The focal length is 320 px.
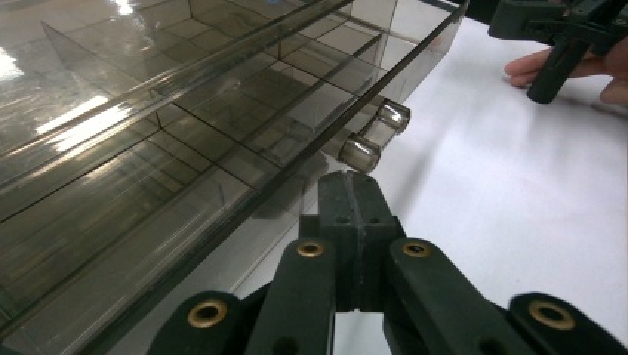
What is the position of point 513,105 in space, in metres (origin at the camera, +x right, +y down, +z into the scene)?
(0.183, -0.066, 0.294)

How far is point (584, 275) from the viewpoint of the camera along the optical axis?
18.5 cm

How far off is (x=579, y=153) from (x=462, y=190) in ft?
0.42

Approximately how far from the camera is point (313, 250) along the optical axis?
71mm

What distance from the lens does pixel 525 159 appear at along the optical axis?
9.69 inches

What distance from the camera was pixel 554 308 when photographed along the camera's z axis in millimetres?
56

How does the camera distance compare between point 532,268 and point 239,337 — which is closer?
point 239,337

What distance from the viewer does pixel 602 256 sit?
19.6cm

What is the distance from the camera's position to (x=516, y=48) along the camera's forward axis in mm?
376

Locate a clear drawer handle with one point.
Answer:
(363, 151)

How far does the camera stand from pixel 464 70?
0.33 meters

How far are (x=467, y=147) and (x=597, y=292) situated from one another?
118 millimetres

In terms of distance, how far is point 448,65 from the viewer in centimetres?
32.8

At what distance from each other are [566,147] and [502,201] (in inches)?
4.09

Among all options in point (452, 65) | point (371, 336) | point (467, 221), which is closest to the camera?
point (371, 336)

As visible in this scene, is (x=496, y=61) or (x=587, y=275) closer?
(x=587, y=275)

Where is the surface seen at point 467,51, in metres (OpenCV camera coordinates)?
(0.170, -0.141, 0.355)

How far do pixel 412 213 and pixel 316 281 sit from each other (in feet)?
0.49
